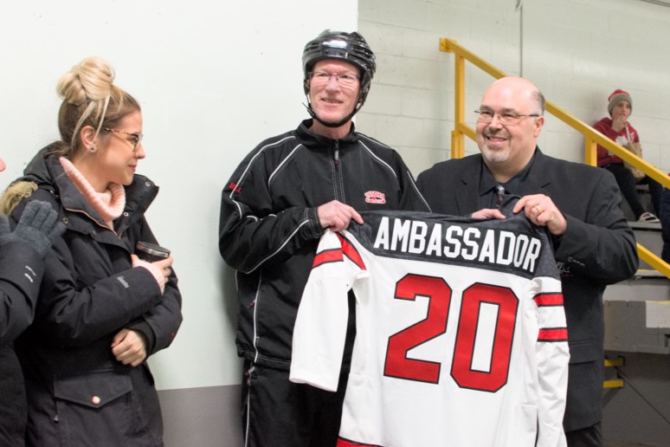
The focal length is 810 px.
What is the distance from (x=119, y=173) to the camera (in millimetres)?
2022

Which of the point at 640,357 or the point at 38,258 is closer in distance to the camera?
the point at 38,258

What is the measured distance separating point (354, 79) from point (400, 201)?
412 millimetres

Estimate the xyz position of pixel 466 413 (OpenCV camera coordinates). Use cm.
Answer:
(36, 52, 224)

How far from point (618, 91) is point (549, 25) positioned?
30.5 inches

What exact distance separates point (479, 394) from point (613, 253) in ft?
1.79

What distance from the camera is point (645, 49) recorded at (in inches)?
278

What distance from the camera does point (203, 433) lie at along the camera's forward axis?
257cm

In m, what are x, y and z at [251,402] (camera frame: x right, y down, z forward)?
(-0.24, 0.52, 2.37)

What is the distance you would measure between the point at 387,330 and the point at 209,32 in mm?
1129

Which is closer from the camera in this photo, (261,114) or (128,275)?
(128,275)

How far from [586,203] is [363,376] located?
0.84 metres

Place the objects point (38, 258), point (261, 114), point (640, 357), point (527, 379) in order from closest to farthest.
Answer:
1. point (38, 258)
2. point (527, 379)
3. point (261, 114)
4. point (640, 357)

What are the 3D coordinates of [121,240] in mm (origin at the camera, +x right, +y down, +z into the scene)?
(-525, 41, 2011)

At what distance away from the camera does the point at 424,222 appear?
229cm

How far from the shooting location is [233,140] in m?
2.67

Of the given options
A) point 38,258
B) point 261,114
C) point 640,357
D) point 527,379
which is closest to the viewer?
point 38,258

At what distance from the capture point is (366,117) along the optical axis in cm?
574

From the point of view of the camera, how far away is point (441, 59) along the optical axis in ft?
20.1

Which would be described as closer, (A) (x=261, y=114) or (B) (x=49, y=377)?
(B) (x=49, y=377)

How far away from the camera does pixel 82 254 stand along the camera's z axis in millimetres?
1929

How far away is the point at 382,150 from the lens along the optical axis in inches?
102

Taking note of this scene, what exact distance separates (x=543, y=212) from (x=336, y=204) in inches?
22.3
